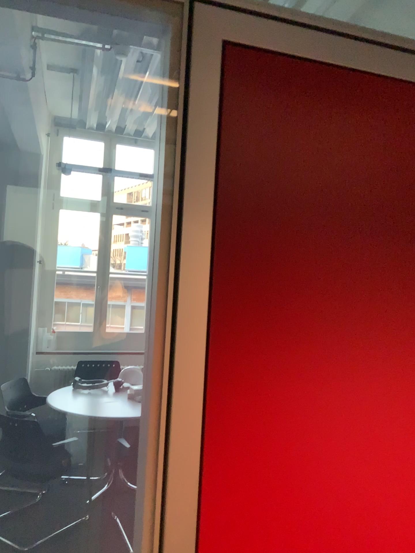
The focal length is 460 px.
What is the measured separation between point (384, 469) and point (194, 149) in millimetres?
635

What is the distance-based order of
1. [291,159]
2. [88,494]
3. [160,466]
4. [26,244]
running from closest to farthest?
[160,466] → [291,159] → [88,494] → [26,244]

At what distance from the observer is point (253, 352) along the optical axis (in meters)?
0.73

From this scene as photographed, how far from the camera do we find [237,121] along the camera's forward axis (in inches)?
28.7

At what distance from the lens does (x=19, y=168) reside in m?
4.69

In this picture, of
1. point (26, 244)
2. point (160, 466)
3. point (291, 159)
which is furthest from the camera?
point (26, 244)

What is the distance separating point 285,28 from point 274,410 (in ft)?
2.06

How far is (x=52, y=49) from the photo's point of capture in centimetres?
345

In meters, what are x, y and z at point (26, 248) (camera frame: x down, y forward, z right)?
(-0.24, 4.89, -1.93)

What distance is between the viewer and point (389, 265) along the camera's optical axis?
0.81 meters

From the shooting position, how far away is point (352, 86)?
0.79m

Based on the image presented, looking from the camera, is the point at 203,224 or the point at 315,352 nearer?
the point at 203,224

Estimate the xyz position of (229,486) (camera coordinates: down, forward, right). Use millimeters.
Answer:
(336, 715, 35)

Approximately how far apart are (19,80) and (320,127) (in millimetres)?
2910

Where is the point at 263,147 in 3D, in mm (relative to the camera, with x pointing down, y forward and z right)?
(-199, 740, 92)

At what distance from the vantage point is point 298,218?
76 cm

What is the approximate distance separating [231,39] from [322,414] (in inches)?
24.8

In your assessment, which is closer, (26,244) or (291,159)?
(291,159)

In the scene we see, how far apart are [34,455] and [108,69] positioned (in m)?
3.01

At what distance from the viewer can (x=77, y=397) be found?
3.73 meters

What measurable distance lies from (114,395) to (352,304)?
344 cm

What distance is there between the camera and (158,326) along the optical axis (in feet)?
2.27

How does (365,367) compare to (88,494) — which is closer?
(365,367)
